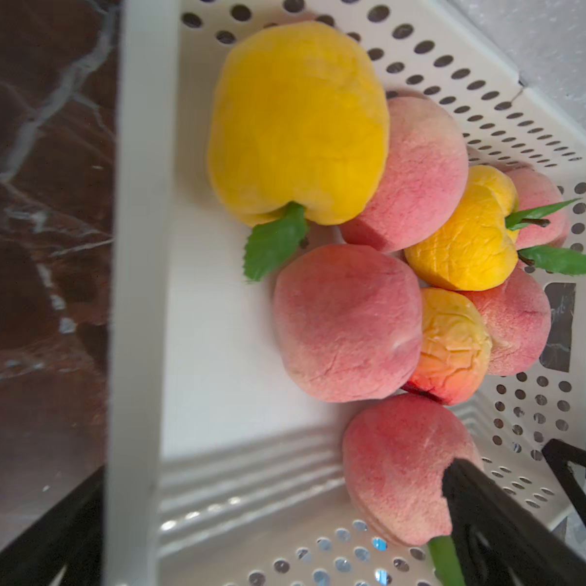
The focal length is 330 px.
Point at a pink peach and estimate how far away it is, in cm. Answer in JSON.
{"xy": [406, 438], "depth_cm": 18.3}
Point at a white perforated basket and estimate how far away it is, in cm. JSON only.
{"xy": [253, 501], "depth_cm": 18.6}
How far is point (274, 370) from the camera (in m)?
0.189
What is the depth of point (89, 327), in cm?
13.9
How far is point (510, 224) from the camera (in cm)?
21.4
